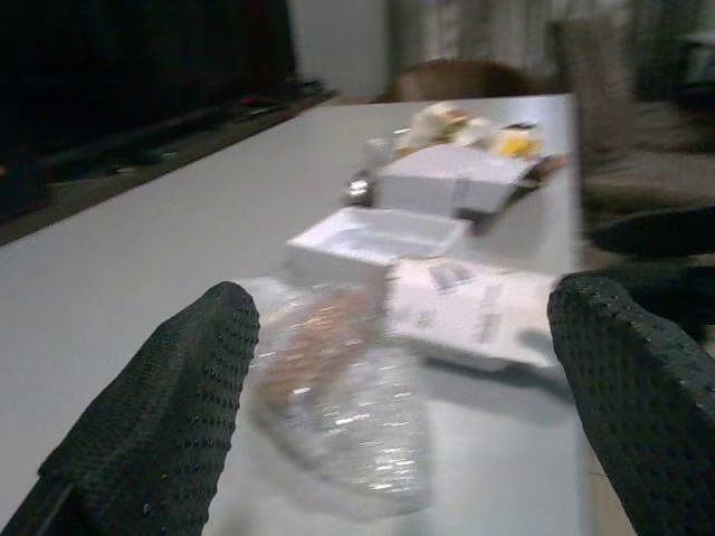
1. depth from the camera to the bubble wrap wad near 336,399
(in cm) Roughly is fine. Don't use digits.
twenty-six centimetres
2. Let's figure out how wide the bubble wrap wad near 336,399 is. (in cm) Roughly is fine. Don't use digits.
eleven centimetres
